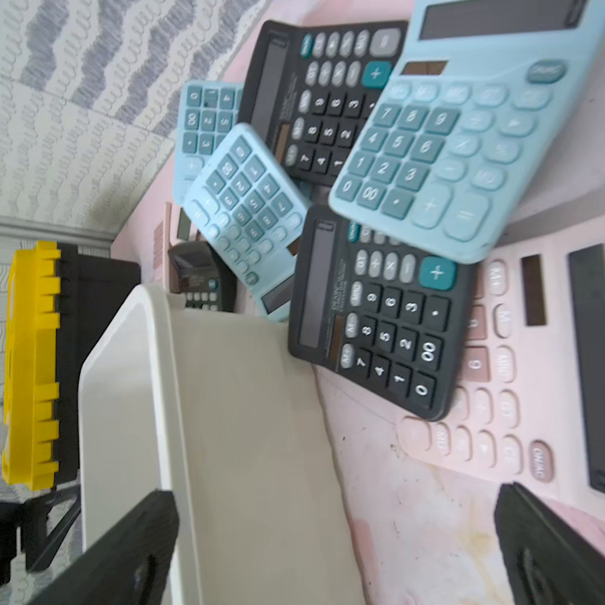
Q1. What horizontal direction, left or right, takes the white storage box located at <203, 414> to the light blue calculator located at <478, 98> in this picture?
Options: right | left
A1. right

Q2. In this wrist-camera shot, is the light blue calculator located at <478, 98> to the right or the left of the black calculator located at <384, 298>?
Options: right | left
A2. right

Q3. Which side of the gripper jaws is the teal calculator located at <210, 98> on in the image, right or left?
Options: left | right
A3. left

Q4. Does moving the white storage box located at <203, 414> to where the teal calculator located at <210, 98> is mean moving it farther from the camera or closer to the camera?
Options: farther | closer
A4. farther

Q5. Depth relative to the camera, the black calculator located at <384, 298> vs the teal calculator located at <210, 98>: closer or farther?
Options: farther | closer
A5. closer

